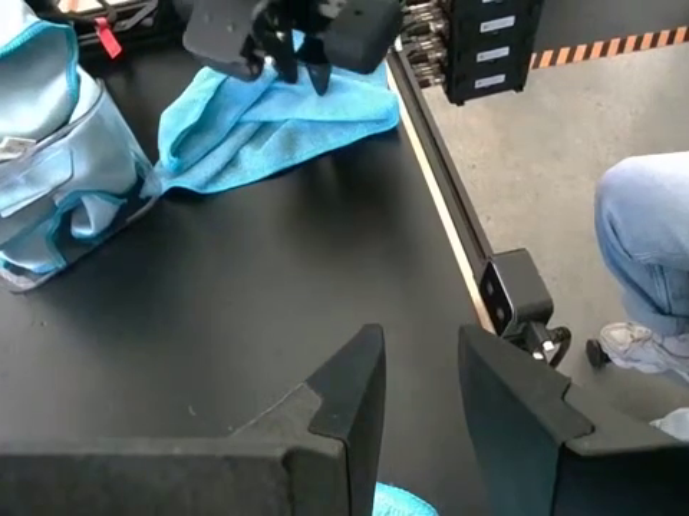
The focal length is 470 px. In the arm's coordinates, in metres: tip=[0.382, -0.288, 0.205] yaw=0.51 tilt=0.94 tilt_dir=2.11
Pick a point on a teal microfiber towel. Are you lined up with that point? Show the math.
Teal microfiber towel: pixel (243, 129)
Spot straight below the gripper: (412, 482)
Gap right in the picture: about -0.142 m
Gap up in the picture: about 0.288 m
Picture right, in the arm's axes = (cos(yaw), sin(yaw)) = (cos(0.51), sin(0.51)) = (0.873, 0.488)
Picture up, in the arm's axes = (-sin(yaw), cos(yaw)) = (-0.488, 0.873)
Move = gap right * picture right + gap up * picture up = -0.142 * (0.873, 0.488) + 0.288 * (-0.488, 0.873) = (-0.265, 0.182) m
New position = tip + move = (0.382, -0.288) + (-0.265, 0.182) = (0.117, -0.106) m
Length of the move = sqrt((-0.265)^2 + 0.182^2) = 0.321 m
Lined up (within 0.02 m)? 0.321 >= 0.02, so no
